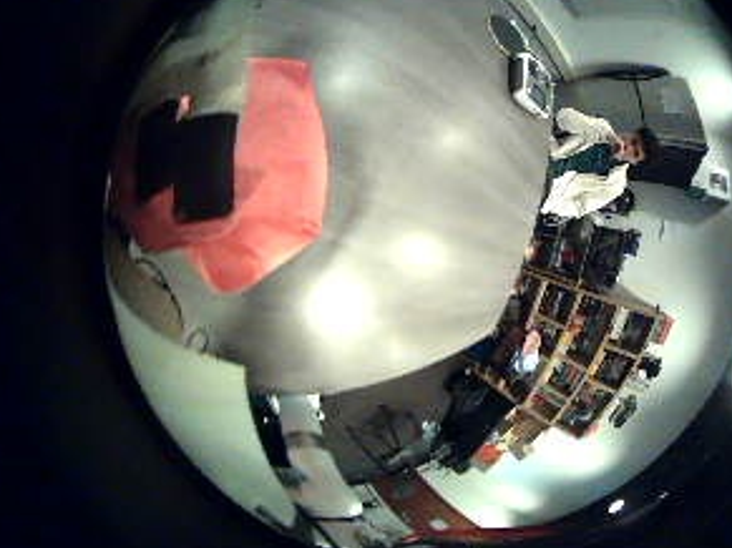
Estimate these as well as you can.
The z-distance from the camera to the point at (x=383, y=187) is 0.259 m.
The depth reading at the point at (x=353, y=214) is 0.266 m.
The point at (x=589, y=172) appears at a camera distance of 0.371 m.
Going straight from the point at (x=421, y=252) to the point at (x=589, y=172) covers 1.035 m.
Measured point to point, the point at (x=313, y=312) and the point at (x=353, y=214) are 0.160 m apart.
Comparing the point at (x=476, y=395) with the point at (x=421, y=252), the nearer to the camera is the point at (x=421, y=252).
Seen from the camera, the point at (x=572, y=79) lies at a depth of 0.340 m.
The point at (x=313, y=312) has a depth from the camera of 0.309 m.
